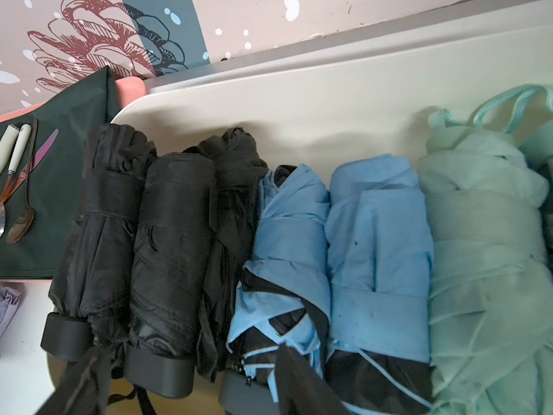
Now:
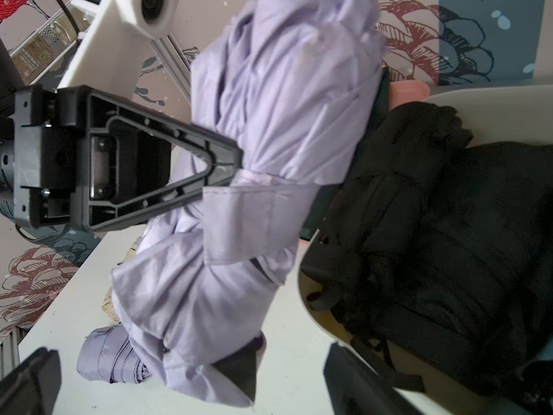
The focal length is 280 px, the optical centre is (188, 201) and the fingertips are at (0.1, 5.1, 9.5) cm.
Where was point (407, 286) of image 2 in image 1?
[133, 324]
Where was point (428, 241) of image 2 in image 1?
[138, 272]
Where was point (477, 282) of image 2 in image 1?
[174, 300]
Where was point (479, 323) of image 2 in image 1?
[185, 337]
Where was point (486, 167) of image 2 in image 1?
[161, 184]
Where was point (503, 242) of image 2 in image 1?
[182, 254]
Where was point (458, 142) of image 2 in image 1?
[142, 159]
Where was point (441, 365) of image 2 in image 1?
[169, 395]
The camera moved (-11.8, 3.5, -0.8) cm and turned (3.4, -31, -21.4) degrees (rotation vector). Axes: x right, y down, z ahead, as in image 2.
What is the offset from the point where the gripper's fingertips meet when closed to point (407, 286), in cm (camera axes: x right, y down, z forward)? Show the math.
Match in image 1: (133, 324)
Lens distortion: small
Corrected for the turn = (133, 324) rotated by (-3.4, 31, 21.4) degrees = (239, 343)
Parallax in x = 239 - 407 = -168 px
Pixels from centre = 239 - 188 = 51 px
Depth = (focal length · move right - pixels from centre · move ahead) / parallax = (280 · (-11.8) - 51 · (-0.8)) / (-168) = (-3304 - (-40.8)) / (-168) = -3263.2 / (-168) = 19.4 cm
Right of the camera ≈ 15.2 cm
Down from the camera ≈ 5.5 cm
From the fingertips = (right, down, depth) - fingertips = (15.2, 5.5, 19.4) - (0.1, 5.1, 9.5) = (15.1, 0.4, 9.9) cm
Between the fingers? no
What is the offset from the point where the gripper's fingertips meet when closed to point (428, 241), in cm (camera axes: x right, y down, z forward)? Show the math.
Match in image 1: (138, 272)
Lens distortion: small
Corrected for the turn = (138, 272) rotated by (-3.4, 31, 21.4) degrees = (263, 297)
Parallax in x = 263 - 428 = -165 px
Pixels from centre = 263 - 188 = 75 px
Depth = (focal length · move right - pixels from centre · move ahead) / parallax = (280 · (-11.8) - 75 · (-0.8)) / (-165) = (-3304 - (-60)) / (-165) = -3244 / (-165) = 19.7 cm
Right of the camera ≈ 16.9 cm
Down from the camera ≈ 2.6 cm
From the fingertips = (right, down, depth) - fingertips = (16.9, 2.6, 19.7) - (0.1, 5.1, 9.5) = (16.8, -2.5, 10.2) cm
Between the fingers? no
